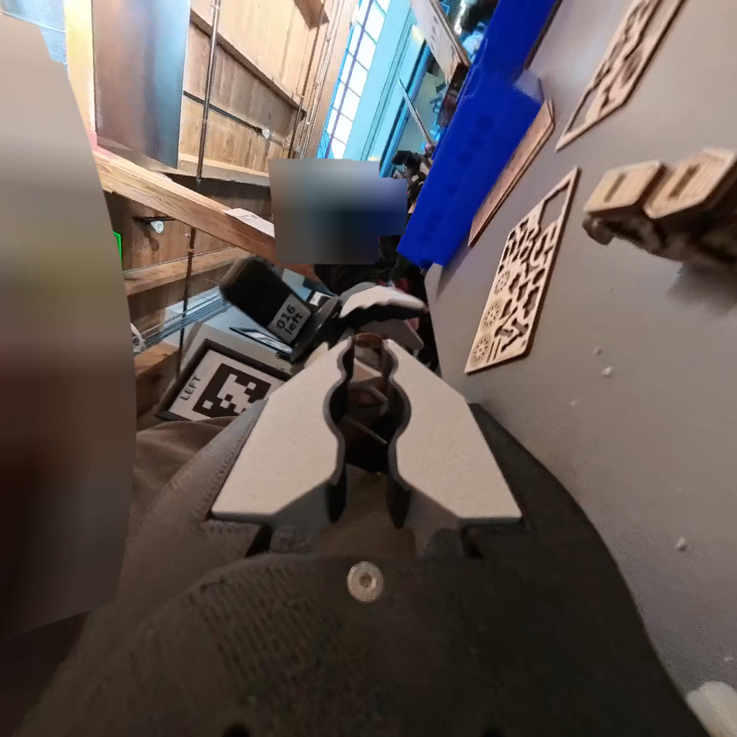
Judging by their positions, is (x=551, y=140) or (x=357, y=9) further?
(x=357, y=9)

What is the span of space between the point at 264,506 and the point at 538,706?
52mm

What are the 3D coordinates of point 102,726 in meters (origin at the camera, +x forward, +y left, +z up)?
(0.037, 0.032, -0.043)

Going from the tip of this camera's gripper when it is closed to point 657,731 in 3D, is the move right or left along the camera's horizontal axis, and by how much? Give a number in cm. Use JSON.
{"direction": "right", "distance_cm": 3.5}

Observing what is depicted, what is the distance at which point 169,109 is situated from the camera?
204.9cm

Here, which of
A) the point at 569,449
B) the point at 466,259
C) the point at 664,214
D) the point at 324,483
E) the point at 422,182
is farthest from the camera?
the point at 422,182

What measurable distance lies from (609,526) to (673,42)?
300 mm

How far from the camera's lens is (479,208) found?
506mm

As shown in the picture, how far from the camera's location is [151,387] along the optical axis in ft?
14.62

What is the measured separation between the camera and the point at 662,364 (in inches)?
4.67

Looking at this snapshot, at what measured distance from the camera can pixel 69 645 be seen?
177 mm

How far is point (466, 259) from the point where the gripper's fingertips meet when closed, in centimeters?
38.6

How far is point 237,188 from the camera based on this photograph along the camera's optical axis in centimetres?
463.2

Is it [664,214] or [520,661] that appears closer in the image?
[520,661]

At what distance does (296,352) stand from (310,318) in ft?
0.14

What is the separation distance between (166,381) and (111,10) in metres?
4.04

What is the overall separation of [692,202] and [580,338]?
0.301 ft

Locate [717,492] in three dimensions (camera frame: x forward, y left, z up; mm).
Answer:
(88, -99, -35)

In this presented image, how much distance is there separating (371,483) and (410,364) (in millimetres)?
267

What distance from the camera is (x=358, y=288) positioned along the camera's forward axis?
0.860 ft

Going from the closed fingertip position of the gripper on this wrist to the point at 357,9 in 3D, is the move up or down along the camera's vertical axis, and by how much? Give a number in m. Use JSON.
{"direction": "up", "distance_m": 5.555}

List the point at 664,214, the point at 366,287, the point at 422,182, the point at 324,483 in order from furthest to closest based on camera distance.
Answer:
1. the point at 422,182
2. the point at 366,287
3. the point at 664,214
4. the point at 324,483

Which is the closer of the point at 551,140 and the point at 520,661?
the point at 520,661

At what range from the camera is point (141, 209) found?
3.27 metres

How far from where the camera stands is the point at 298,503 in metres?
0.07

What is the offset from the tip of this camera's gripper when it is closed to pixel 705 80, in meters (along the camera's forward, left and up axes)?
(0.004, -0.171, 0.132)

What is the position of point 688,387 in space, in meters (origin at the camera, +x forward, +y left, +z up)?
(0.107, -0.110, -0.007)
